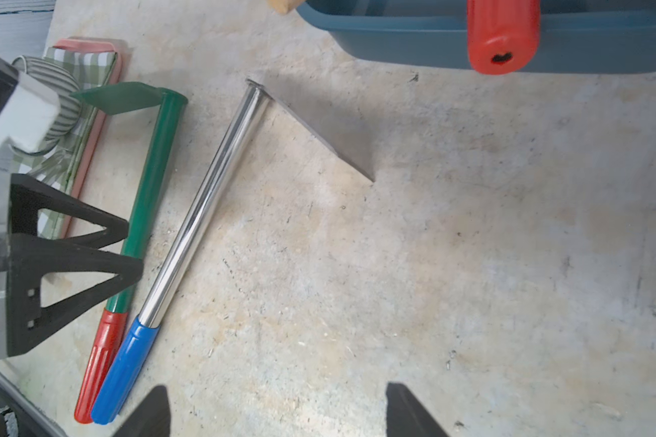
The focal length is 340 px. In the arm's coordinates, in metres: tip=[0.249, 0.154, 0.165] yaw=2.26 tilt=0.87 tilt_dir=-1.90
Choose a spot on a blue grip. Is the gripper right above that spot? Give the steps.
Blue grip: at (138, 342)
Going straight down, the gripper lands at: (407, 332)
Error right in the picture: about -0.246 m
Error up in the picture: about -0.022 m
Picture right, in the arm's axes = (cos(yaw), sin(yaw)) = (cos(2.26), sin(2.26)) = (-0.636, 0.772)
Picture up, in the arm's axes = (-sin(yaw), cos(yaw)) = (-0.772, -0.636)
Move = error right * picture right + error up * picture up = -0.246 * (-0.636, 0.772) + (-0.022) * (-0.772, -0.636) = (0.173, -0.176) m
Goal = tip + move = (0.249, 0.154) + (0.173, -0.176) = (0.422, -0.022) m
Distance to move = sqrt(0.173^2 + (-0.176)^2) = 0.247 m
Lined up (within 0.02 m)? 0.247 >= 0.02, so no
